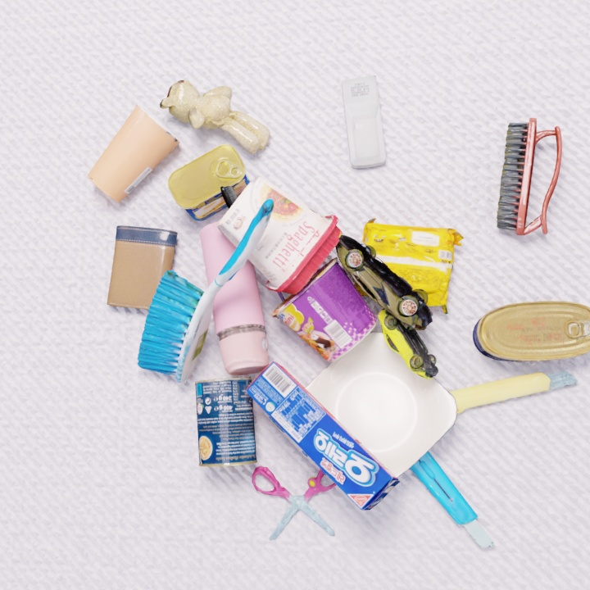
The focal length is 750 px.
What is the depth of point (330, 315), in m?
0.910
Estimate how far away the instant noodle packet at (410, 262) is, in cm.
98.1
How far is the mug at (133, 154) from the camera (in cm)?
104.6
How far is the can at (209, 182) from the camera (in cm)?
101.5
